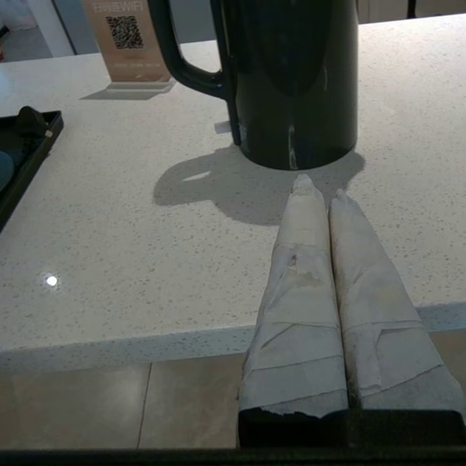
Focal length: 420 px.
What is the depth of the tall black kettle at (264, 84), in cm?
41.5
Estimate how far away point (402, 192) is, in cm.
40.9
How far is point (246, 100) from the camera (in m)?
0.41
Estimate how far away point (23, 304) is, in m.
0.34
